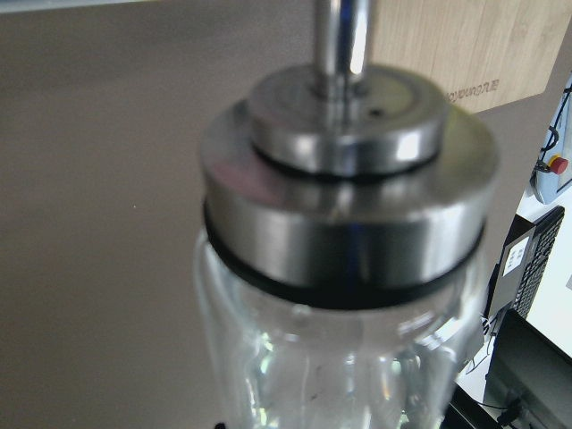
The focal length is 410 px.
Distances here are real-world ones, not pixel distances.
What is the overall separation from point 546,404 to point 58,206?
86.4cm

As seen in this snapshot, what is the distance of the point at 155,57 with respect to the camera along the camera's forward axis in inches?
9.05

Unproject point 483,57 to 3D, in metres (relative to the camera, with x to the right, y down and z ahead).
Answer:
(0.165, -0.131, 0.346)

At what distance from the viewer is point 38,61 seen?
203mm

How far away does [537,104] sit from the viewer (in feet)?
1.498

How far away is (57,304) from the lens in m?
0.279

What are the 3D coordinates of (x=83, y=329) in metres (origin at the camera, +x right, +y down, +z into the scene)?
(-0.149, 0.085, 0.301)

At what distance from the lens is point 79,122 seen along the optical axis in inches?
8.94

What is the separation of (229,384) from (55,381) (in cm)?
14.1

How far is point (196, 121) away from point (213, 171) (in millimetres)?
43

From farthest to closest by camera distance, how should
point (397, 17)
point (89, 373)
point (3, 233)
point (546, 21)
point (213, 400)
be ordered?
point (213, 400) → point (546, 21) → point (89, 373) → point (397, 17) → point (3, 233)

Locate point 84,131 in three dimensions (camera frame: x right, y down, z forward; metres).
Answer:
(-0.113, -0.046, 0.231)

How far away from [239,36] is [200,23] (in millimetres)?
26

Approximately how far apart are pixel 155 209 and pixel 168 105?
7.3 centimetres

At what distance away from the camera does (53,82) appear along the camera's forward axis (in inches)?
8.30

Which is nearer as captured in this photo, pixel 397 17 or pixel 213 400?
pixel 397 17

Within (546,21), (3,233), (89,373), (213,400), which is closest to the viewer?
(3,233)

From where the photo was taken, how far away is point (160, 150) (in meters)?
0.260

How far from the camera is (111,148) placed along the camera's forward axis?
0.244 metres

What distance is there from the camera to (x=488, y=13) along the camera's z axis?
1.056 feet

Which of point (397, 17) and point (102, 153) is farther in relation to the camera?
point (397, 17)

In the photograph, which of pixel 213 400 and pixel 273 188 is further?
pixel 213 400

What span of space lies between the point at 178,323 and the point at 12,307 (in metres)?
0.125
